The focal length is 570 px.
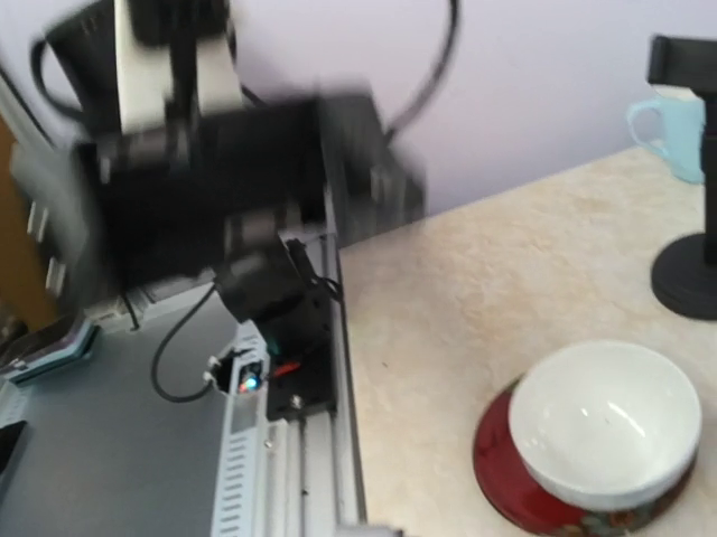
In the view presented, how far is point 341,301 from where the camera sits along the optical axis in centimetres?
64.8

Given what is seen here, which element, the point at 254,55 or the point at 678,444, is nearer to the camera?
the point at 678,444

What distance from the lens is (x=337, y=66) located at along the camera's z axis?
658 mm

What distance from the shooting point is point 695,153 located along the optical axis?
1.813ft

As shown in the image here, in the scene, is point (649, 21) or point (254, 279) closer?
point (254, 279)

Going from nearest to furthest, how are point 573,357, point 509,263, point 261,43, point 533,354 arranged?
1. point 573,357
2. point 533,354
3. point 509,263
4. point 261,43

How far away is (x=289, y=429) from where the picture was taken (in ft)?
1.679

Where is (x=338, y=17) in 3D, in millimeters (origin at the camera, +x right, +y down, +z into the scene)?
(-16, -290, 625)

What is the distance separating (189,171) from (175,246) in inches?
1.19

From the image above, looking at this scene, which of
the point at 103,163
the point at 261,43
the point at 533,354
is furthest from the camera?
the point at 261,43

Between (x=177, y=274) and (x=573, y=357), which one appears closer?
(x=177, y=274)

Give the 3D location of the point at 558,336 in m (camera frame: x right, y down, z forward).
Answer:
(0.182, 0.060, 0.488)

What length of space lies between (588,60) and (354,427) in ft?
1.737

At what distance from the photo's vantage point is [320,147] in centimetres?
23.0

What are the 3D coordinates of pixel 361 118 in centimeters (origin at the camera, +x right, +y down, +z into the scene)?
(0.3, -5.4, 20.0)

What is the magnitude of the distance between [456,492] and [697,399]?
183mm

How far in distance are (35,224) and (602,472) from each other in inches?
14.28

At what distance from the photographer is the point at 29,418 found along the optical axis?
0.670m

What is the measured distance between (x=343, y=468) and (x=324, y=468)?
1.8 centimetres

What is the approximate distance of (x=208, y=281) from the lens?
0.781 metres

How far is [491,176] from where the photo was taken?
29.46 inches

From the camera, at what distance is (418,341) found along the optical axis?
1.803ft

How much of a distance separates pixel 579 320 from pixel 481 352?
0.309ft
